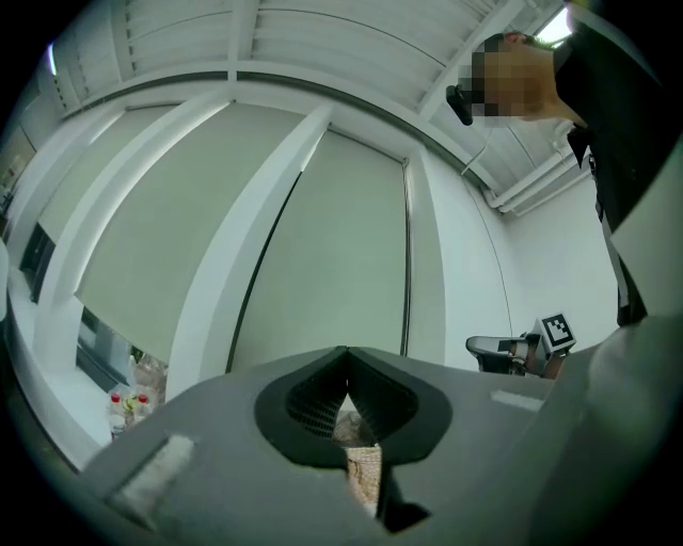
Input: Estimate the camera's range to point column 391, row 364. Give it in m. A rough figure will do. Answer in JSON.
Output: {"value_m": 0.08}
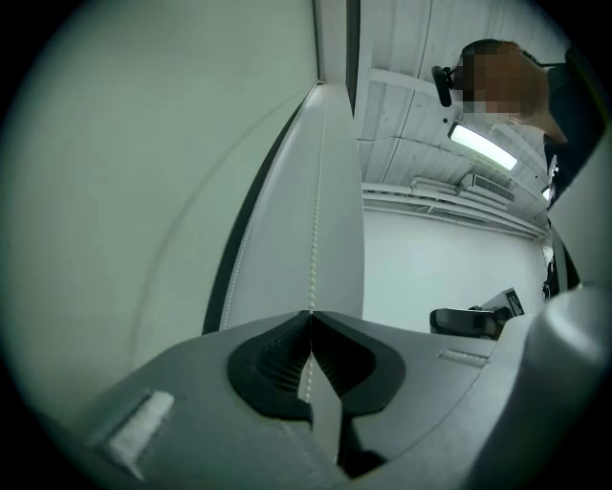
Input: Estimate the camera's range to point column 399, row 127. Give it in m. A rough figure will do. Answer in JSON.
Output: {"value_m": 1.09}
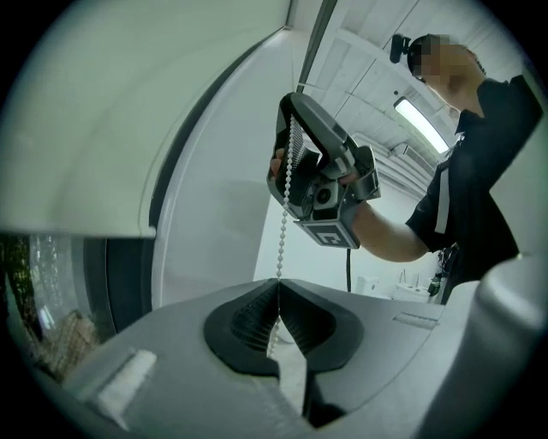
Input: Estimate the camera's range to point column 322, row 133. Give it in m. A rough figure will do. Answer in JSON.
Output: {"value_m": 0.12}
